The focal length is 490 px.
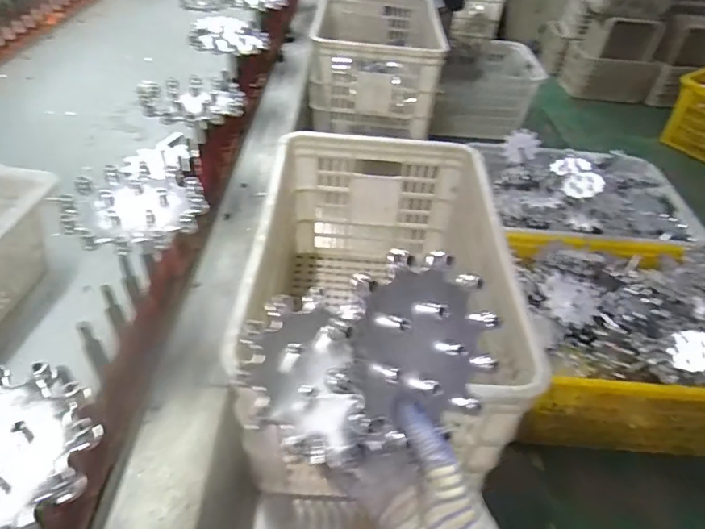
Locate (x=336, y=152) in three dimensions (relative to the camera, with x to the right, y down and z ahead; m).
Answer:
(-0.028, -0.201, 0.877)

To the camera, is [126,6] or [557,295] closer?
[557,295]

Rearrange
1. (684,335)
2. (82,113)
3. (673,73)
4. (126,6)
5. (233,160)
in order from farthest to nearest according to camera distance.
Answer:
(673,73) > (126,6) > (684,335) > (82,113) > (233,160)

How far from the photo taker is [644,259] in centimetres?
133.7

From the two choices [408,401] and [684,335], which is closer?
[408,401]

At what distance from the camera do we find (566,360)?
1.251 metres

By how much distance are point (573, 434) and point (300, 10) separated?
1535 millimetres

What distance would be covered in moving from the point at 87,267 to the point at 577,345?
1.129 m

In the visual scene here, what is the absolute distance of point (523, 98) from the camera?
224.9 cm

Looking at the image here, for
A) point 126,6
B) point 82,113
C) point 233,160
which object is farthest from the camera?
point 126,6

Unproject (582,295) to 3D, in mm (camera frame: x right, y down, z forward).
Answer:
(598, 81, 1267)

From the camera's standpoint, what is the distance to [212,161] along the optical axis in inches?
33.71

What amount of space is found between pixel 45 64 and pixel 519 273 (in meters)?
1.380

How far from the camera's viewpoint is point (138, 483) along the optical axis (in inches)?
20.04

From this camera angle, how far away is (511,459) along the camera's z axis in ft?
4.111

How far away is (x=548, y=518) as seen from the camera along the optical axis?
120.0 centimetres

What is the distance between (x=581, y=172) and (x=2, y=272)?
1.546m

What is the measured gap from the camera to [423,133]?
1.331m

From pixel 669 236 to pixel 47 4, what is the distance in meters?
1.896

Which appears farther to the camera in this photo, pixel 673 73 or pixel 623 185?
pixel 673 73

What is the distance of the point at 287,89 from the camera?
1.182 meters

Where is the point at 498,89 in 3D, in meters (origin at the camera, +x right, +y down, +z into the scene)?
(0.679, -0.813, 2.263)

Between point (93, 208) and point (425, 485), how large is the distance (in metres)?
0.450
